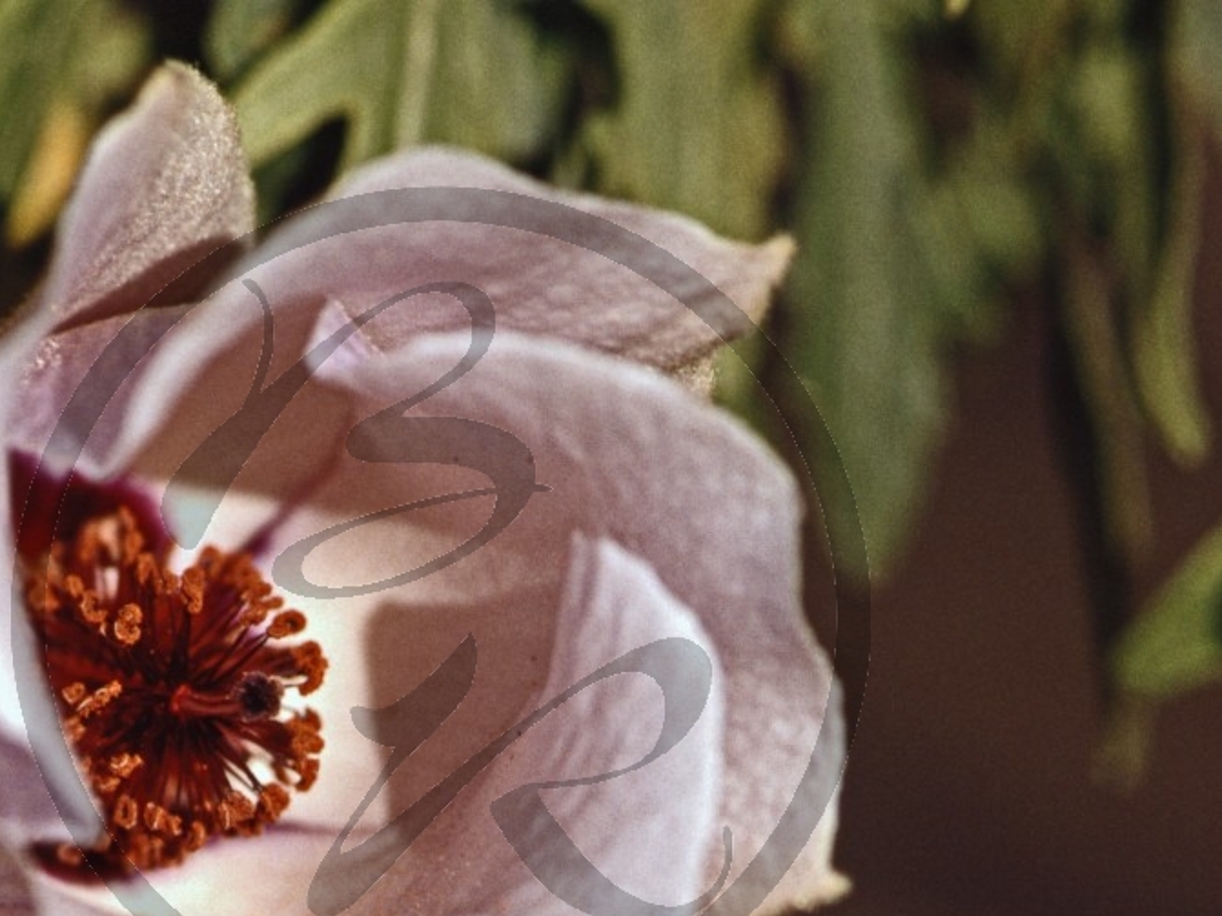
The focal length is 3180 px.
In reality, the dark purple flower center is 1.6 cm wide.
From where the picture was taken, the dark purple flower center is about 19.4 cm away.
